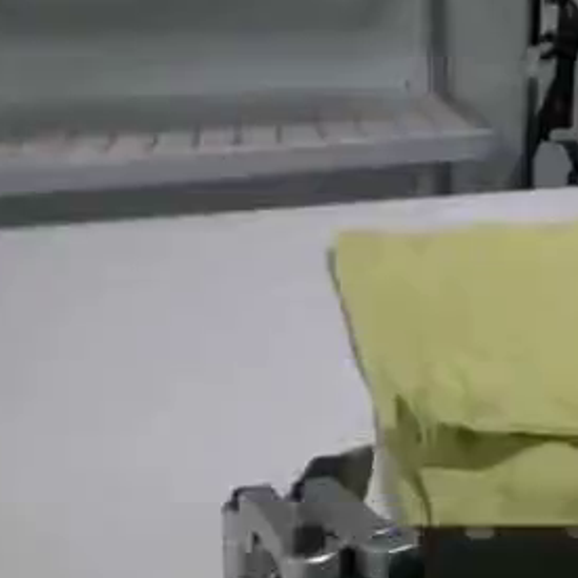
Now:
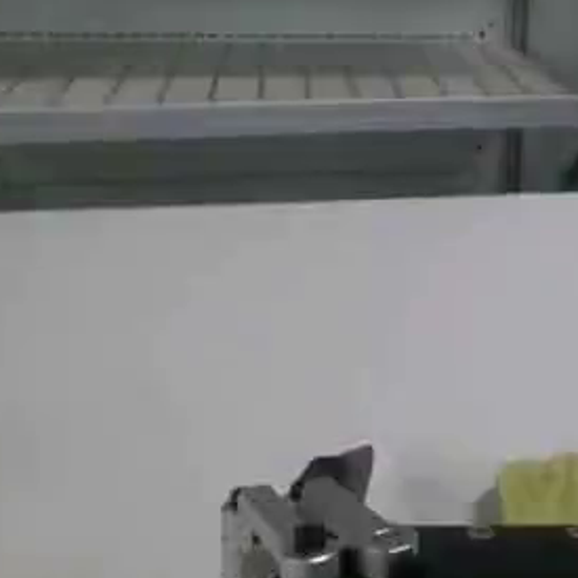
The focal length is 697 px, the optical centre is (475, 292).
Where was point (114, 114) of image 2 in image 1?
[63, 167]
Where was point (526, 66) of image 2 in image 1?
[448, 110]
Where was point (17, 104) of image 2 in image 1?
out of view
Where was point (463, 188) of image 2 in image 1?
hidden
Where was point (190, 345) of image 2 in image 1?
[83, 308]
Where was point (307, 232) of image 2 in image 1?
[195, 233]
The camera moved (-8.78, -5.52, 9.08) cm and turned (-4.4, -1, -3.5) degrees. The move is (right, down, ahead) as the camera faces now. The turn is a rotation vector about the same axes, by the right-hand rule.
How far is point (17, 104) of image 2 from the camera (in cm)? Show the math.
In image 1: out of view, so can't triangulate
Estimated depth ≈ 76.3 cm
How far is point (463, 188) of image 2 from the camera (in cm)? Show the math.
In image 1: hidden, so can't triangulate
Estimated depth ≈ 130.7 cm
